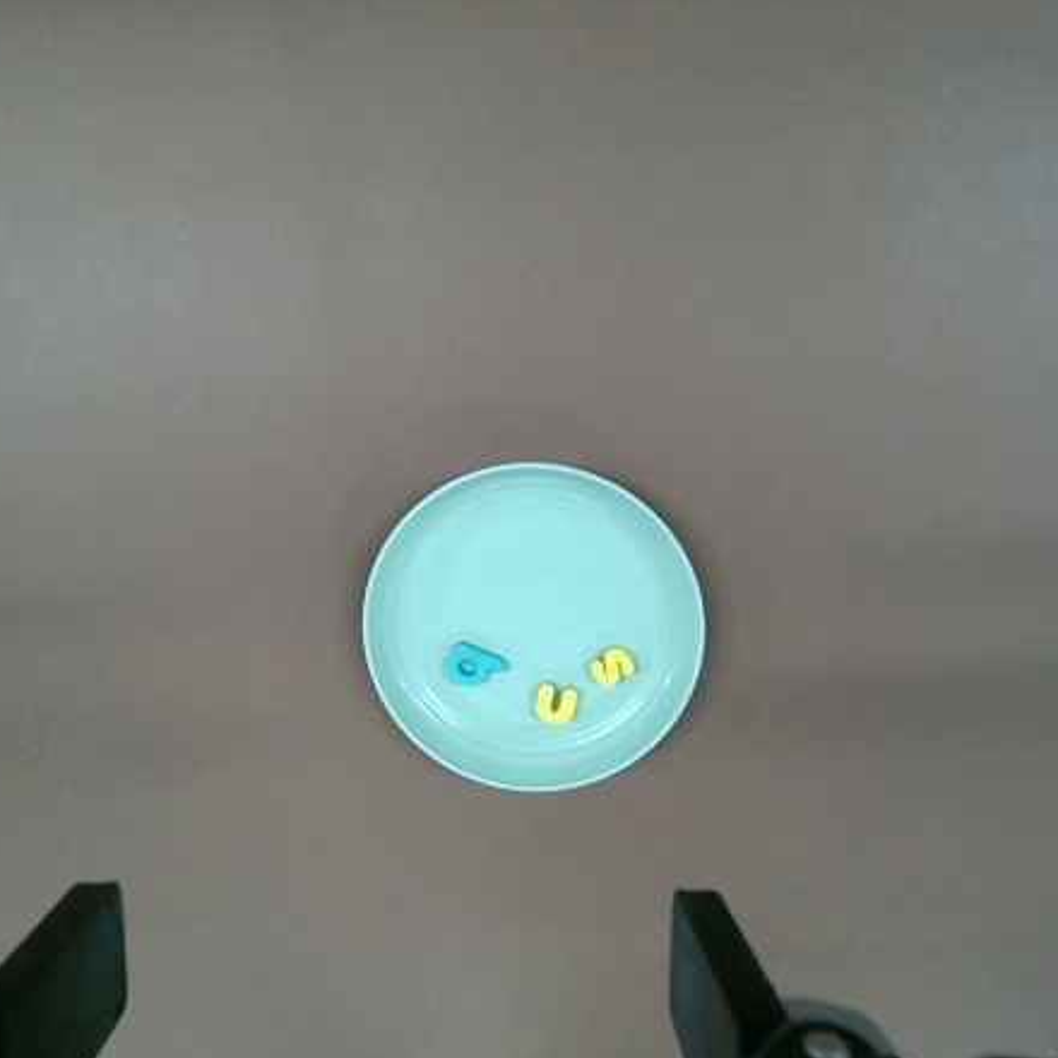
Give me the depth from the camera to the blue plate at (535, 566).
~55.5 centimetres

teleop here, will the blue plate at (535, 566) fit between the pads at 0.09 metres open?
nope

